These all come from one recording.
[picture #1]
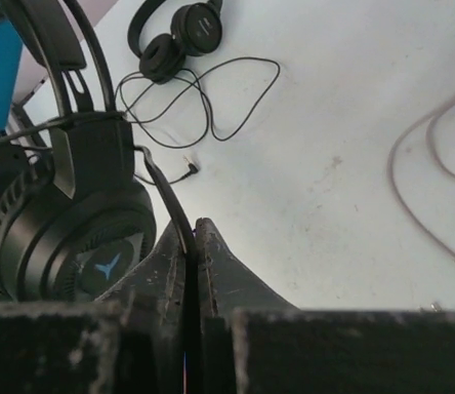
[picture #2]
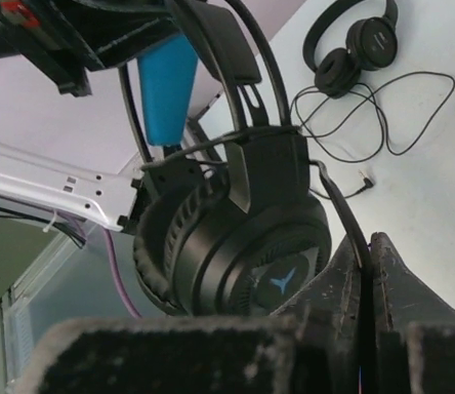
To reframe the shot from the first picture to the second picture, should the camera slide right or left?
left
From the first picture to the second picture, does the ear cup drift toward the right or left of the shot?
right
